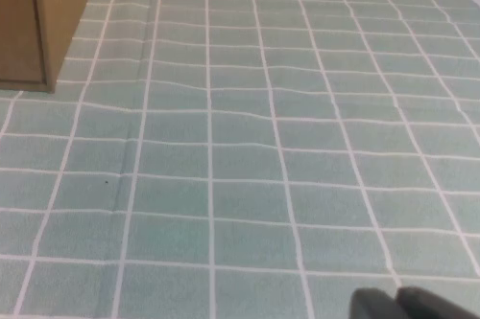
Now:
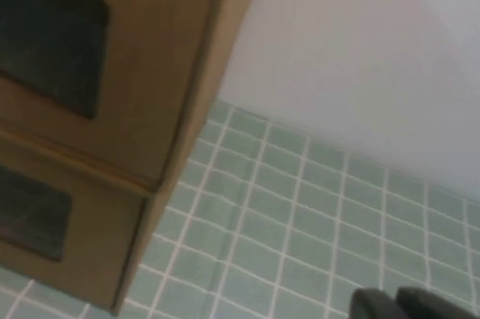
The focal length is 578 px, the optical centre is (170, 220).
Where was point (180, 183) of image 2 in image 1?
[87, 5]
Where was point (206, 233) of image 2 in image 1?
[125, 28]
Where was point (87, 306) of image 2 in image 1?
[21, 92]
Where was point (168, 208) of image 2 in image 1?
[81, 21]
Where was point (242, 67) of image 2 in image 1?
out of view
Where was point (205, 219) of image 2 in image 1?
[121, 20]
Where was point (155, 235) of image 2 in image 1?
[73, 38]
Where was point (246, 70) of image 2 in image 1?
out of view
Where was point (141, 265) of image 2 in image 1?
[66, 58]
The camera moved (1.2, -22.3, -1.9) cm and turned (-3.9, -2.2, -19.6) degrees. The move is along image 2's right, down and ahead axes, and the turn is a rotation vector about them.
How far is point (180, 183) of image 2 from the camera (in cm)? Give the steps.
Match in image 1: (87, 5)
Lens distortion: small
Corrected for the turn = (87, 5) rotated by (3.9, 2.2, 19.6) degrees = (193, -52)
Disparity in y = -52 − 183 = -235 px
Pixels from centre = -52 − 220 = -272 px
Depth = (focal length × move down − pixels from centre × move ahead) / disparity = (578 × (-22.3) − (-272) × (-1.9)) / (-235) = (-12889.4 − 516.8) / (-235) = -13406.2 / (-235) = 57.0 cm
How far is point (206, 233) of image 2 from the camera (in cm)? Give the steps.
Match in image 1: (125, 28)
Lens distortion: small
Corrected for the turn = (125, 28) rotated by (3.9, 2.2, 19.6) degrees = (221, -16)
Disparity in y = -16 − 233 = -249 px
Pixels from centre = -16 − 220 = -236 px
Depth = (focal length × move down − pixels from centre × move ahead) / disparity = (578 × (-22.3) − (-236) × (-1.9)) / (-249) = (-12889.4 − 448.4) / (-249) = -13337.8 / (-249) = 53.6 cm
